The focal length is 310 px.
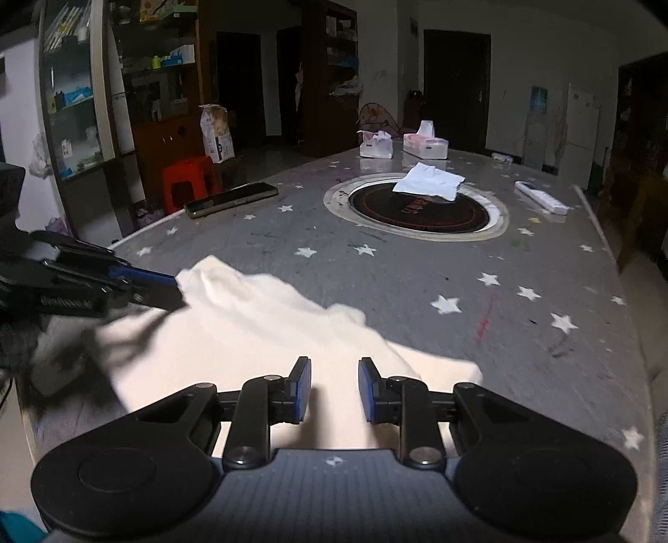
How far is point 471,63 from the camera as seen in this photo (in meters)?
3.35

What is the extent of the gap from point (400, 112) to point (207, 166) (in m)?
3.03

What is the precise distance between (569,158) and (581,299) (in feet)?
14.16

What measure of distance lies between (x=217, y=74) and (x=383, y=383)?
5.01m

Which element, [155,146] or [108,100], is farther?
[155,146]

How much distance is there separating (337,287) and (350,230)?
0.420ft

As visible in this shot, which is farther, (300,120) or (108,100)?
(300,120)

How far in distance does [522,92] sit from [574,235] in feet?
14.96

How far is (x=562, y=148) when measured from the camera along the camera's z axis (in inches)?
118.46

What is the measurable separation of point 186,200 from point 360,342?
1998mm

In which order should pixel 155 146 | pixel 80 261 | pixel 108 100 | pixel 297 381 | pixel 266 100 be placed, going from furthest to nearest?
1. pixel 266 100
2. pixel 155 146
3. pixel 108 100
4. pixel 80 261
5. pixel 297 381

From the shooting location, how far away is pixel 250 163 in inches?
141.45

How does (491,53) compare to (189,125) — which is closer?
(189,125)

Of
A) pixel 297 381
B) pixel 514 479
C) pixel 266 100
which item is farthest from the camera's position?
pixel 266 100

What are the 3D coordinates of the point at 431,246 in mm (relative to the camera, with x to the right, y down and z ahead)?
(118, -52, 360)

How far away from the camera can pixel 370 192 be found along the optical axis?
531 mm

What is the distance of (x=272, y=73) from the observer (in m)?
4.02

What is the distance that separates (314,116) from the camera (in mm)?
3489

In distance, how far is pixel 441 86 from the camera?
377.0 cm

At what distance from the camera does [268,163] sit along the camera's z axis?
357.9cm

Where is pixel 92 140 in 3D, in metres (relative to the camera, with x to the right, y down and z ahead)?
(-1.286, -0.791, 1.140)

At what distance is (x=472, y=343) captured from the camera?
0.751ft

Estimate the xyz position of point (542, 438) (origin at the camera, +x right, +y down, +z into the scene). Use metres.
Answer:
(0.047, 0.034, 0.052)
